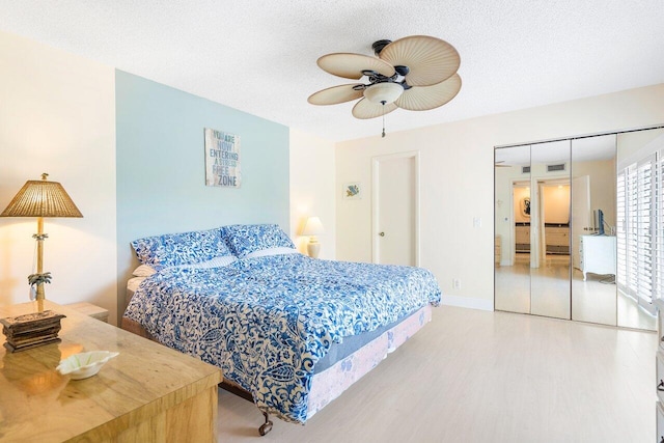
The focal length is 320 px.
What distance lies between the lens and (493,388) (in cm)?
211

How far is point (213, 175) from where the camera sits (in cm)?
338

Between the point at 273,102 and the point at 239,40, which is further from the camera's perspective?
the point at 273,102

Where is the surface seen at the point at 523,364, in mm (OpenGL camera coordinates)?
(1474, -1103, -2434)

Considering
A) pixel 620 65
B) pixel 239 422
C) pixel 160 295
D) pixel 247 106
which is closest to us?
pixel 239 422

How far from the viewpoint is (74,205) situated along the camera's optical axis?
2064 millimetres

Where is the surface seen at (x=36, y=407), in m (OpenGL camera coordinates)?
(-0.80, -0.51, -0.86)

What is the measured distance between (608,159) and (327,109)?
3.02 meters

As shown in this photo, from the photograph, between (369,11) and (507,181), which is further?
(507,181)

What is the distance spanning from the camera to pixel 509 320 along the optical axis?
351 cm

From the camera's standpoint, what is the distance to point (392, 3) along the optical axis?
6.11ft

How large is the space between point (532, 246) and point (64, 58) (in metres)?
4.78

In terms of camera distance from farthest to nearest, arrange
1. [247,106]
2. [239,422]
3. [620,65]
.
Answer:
[247,106]
[620,65]
[239,422]

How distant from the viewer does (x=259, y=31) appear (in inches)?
84.1

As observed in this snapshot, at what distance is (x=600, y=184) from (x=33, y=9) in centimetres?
490

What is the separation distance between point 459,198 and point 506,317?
1521mm

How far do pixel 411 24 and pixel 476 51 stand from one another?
0.66 meters

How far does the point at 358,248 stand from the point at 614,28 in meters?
3.73

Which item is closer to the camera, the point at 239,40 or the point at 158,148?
the point at 239,40

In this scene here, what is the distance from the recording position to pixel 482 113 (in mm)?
3809

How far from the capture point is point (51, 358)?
1.18 meters

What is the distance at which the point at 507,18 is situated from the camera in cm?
200

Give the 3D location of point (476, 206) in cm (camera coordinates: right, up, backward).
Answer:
(182, 18, -397)
